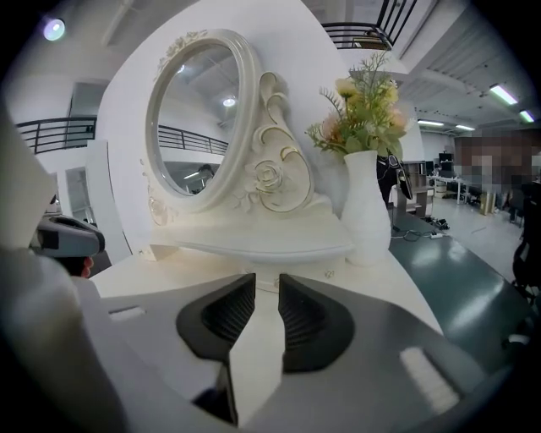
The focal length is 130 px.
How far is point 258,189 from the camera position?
26.9cm

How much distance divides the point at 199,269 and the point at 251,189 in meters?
0.246

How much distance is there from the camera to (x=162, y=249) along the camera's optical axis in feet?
1.261

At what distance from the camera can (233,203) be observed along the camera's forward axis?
12.41 inches

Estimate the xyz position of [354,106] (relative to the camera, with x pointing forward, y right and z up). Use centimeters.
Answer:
(13.6, 12.8, 15.8)

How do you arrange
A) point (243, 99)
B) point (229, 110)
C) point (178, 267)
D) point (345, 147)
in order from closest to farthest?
point (345, 147)
point (243, 99)
point (229, 110)
point (178, 267)

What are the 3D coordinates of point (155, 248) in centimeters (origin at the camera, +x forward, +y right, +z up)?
(36.1, -40.6, -12.7)

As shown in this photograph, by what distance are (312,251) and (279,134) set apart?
22.6 centimetres

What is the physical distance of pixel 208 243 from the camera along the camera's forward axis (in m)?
0.228

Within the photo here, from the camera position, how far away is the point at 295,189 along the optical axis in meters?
0.254

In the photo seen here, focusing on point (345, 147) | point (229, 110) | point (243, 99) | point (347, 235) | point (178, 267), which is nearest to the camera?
point (347, 235)

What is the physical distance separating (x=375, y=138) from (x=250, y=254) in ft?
0.818

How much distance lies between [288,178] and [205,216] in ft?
0.858

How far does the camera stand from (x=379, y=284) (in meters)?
0.142

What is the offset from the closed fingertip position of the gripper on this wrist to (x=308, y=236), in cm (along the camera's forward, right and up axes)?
(7.9, 6.6, 1.8)

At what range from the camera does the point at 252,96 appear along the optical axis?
0.217 metres

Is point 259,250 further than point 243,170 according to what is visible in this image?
No

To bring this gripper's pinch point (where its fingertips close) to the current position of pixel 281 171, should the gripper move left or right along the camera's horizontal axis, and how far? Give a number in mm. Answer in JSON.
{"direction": "right", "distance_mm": 32}

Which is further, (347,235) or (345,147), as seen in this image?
(345,147)

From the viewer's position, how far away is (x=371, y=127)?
132 millimetres

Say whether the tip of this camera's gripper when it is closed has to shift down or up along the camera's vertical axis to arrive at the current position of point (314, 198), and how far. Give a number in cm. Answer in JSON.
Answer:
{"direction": "up", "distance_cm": 8.3}

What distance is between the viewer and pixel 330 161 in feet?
0.768

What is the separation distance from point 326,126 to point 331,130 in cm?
1.7

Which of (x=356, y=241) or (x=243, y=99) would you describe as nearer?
(x=356, y=241)

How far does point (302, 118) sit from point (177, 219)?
50.1cm

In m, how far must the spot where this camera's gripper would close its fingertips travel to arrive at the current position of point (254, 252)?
0.068

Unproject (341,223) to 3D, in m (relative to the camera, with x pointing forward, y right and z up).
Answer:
(0.224, 0.139, -0.021)
